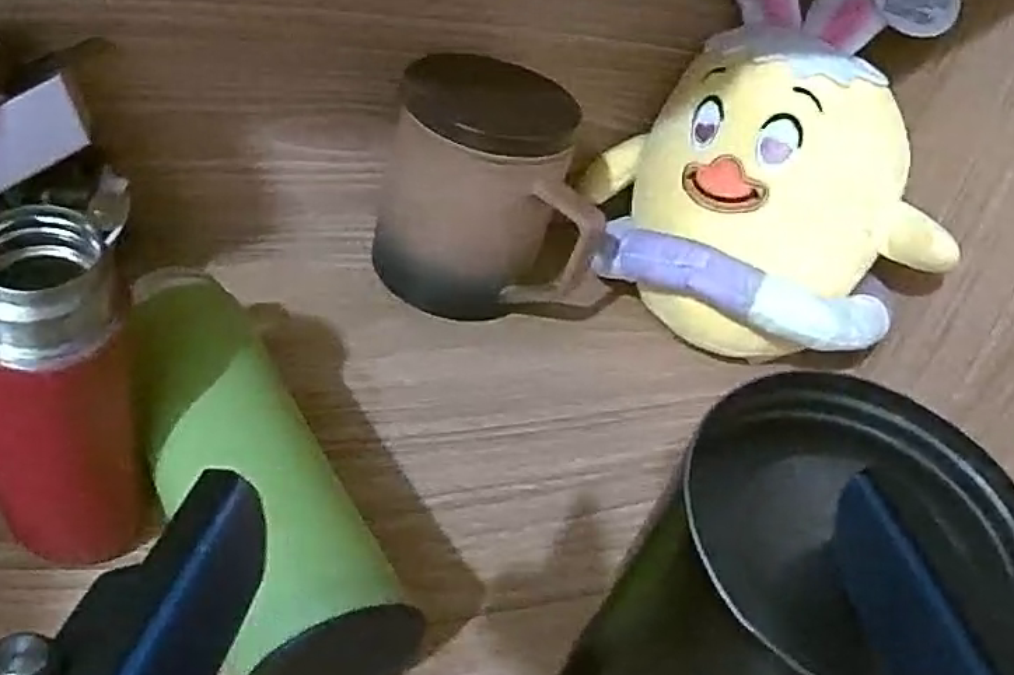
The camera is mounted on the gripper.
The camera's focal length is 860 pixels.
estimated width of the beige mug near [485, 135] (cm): 10
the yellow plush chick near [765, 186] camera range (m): 0.42
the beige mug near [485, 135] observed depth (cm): 39
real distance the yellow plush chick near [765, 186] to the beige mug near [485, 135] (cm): 14
